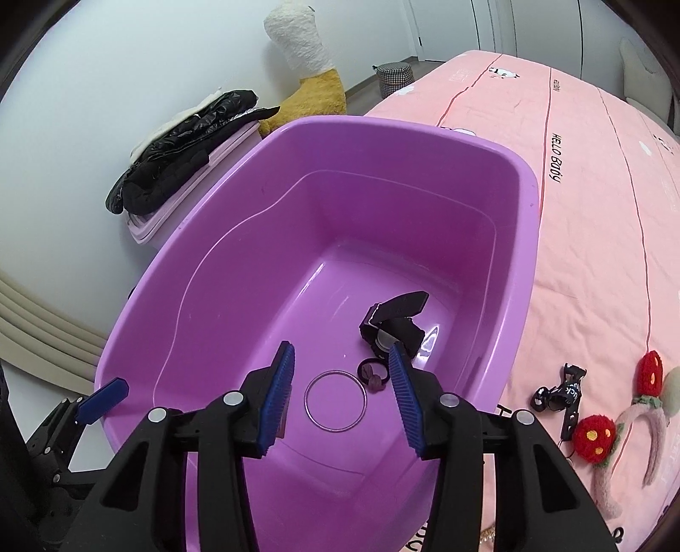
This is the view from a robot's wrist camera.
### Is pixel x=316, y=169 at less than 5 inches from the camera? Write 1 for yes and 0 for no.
0

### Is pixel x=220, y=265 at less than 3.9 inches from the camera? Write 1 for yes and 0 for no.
0

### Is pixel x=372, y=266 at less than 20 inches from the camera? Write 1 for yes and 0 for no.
1

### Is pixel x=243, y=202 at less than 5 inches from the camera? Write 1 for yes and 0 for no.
0

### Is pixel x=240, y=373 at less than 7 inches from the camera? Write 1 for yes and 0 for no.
0

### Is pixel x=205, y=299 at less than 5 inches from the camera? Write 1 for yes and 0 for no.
0

